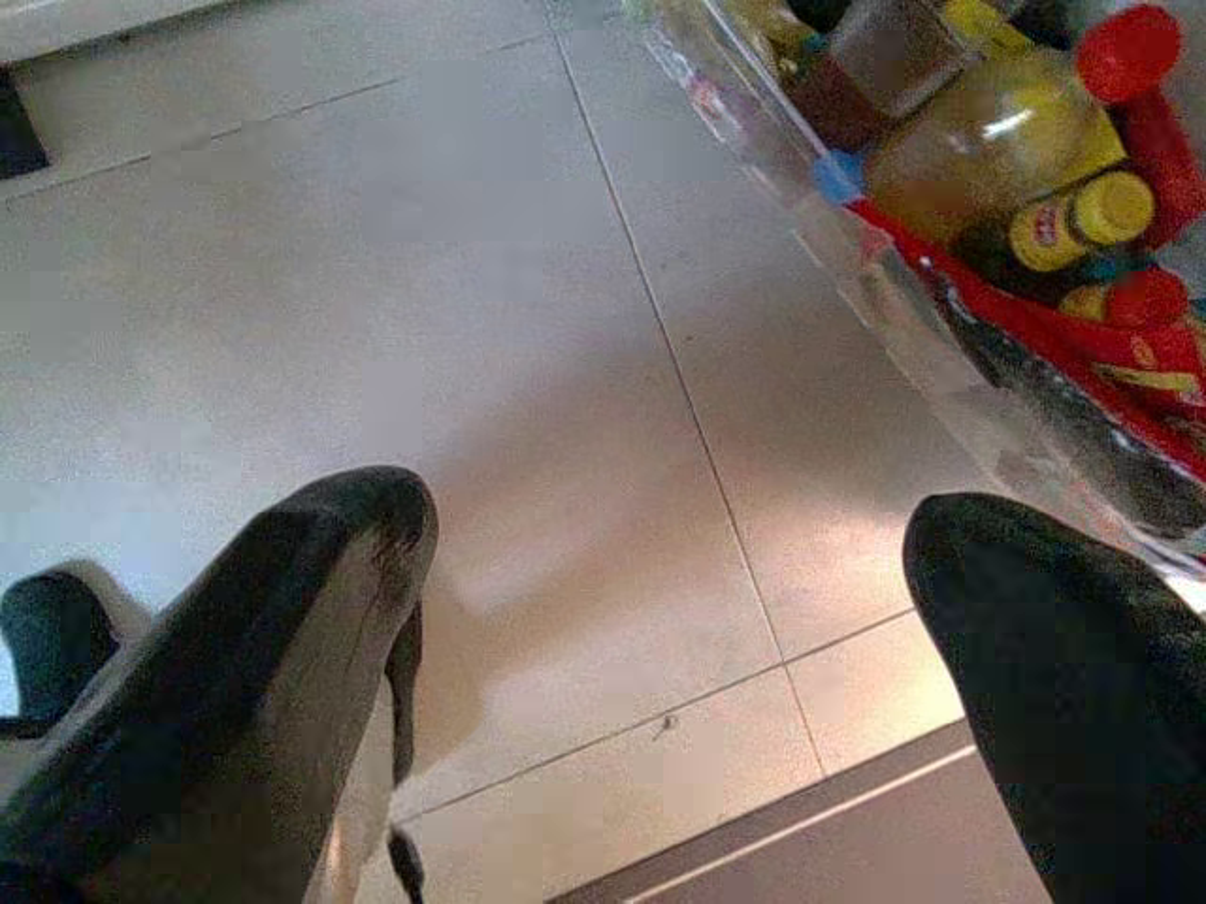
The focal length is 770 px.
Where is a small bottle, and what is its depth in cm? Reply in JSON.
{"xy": [1107, 211], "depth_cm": 33.3}
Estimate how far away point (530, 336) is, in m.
0.659
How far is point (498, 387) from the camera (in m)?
0.655
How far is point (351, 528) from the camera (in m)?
0.076
